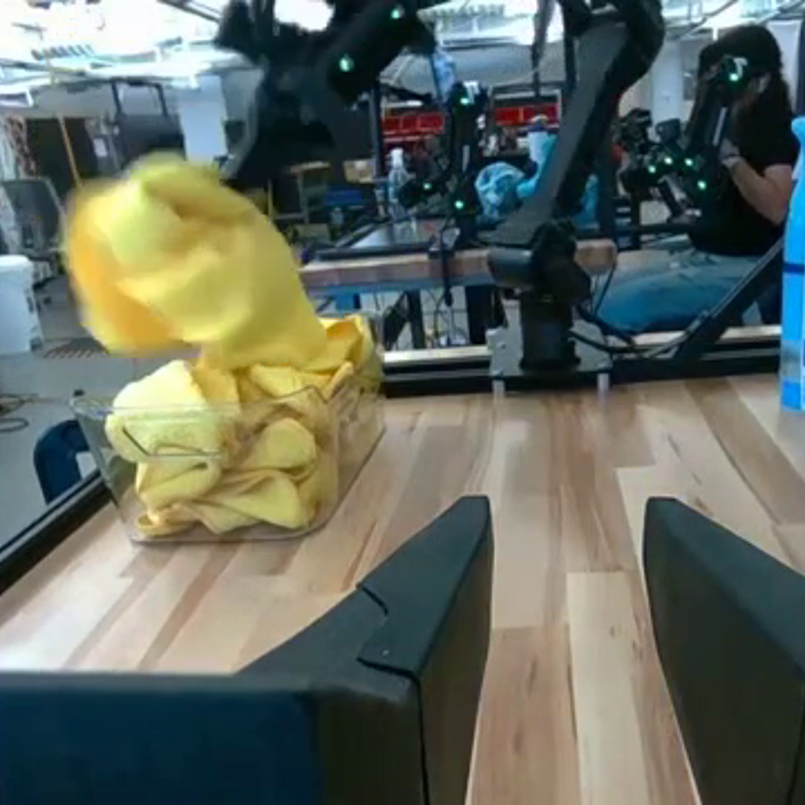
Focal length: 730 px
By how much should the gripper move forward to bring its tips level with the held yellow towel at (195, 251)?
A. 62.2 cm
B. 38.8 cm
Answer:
B
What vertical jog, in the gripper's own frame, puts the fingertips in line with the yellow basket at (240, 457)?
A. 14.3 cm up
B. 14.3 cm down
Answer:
B
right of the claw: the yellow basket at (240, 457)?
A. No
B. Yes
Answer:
A
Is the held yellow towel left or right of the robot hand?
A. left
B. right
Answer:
A
